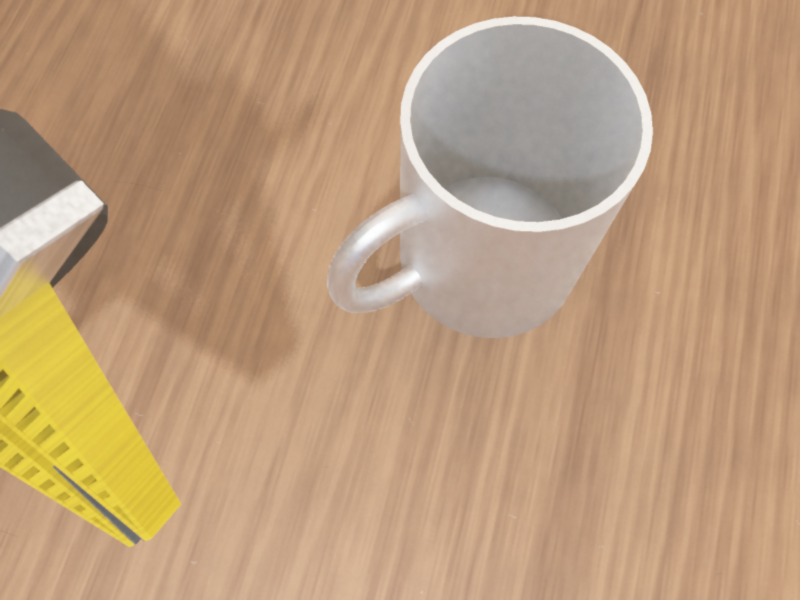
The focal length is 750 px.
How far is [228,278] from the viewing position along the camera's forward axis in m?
0.327

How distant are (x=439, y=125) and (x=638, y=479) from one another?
0.159 metres

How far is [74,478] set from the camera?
6.36 inches

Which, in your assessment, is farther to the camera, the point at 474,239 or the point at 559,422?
the point at 559,422

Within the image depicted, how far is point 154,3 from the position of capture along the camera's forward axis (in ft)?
1.246

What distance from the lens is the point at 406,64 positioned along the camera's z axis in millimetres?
367

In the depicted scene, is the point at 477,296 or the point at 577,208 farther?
the point at 577,208

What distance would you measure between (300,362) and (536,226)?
0.133m

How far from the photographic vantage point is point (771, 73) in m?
0.365

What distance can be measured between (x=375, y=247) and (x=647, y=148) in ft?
0.293

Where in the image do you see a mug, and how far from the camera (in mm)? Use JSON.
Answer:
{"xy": [508, 157], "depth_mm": 323}

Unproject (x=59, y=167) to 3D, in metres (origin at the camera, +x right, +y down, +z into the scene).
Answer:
(-0.071, -0.028, 0.156)

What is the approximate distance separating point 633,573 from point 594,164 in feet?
0.511

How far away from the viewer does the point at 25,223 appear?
0.377 feet

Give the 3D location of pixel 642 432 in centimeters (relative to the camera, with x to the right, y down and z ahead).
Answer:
(9.8, 5.4, 30.4)

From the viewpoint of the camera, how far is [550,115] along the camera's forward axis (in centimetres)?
28.7

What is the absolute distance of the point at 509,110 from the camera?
0.292 metres
